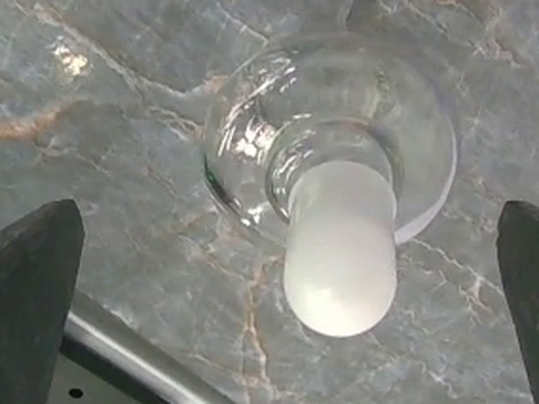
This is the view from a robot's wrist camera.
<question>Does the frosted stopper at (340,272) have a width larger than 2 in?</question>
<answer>no</answer>
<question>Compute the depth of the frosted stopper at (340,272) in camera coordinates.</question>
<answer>16.9 cm</answer>
